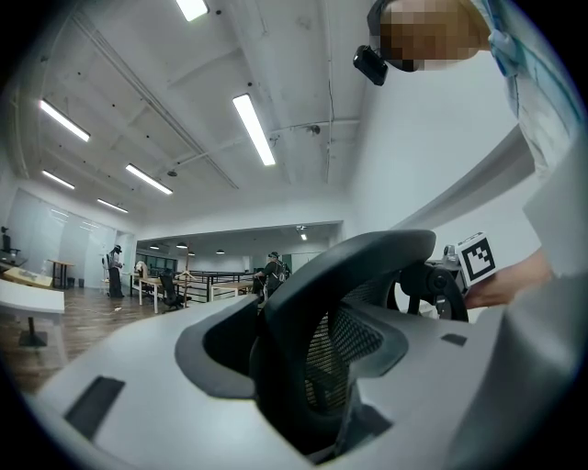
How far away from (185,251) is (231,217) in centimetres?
353.3

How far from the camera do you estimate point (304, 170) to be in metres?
3.10

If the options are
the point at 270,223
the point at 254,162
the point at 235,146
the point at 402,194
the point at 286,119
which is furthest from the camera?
the point at 270,223

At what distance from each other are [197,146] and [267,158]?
61.78 inches

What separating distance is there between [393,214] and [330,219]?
183.6cm

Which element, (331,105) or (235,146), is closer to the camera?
(331,105)

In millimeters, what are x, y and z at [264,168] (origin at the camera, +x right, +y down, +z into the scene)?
(-688, -1464, 3043)

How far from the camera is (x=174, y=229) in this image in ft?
12.53

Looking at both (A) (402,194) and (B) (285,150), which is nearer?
(A) (402,194)

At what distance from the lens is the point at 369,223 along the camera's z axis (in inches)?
76.30

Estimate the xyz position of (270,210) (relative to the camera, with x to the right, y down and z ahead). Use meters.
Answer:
(-0.572, -0.503, 3.390)

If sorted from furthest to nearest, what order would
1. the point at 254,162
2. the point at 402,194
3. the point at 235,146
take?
the point at 254,162
the point at 235,146
the point at 402,194

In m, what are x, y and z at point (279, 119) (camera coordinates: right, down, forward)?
(-0.206, -1.665, 1.740)

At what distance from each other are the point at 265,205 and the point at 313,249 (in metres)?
2.83

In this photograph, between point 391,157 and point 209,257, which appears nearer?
point 391,157

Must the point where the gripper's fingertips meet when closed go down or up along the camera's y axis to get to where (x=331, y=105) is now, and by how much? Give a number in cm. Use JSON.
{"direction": "up", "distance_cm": 164.0}

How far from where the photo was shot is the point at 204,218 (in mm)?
3685

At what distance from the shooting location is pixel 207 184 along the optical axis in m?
3.52

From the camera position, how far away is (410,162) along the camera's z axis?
87.6 cm

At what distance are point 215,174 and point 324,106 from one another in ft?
9.84

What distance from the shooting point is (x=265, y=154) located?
199.4 cm

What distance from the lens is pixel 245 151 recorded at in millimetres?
2523

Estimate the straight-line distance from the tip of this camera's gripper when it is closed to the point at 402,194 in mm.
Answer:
1434

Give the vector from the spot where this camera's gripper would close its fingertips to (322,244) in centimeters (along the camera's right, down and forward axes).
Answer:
(112.0, 49.6, 529.7)

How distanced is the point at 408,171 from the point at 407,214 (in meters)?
0.38

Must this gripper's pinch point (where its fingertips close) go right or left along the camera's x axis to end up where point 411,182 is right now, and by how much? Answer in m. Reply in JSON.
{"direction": "right", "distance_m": 0.973}

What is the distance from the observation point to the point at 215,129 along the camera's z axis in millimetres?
1933
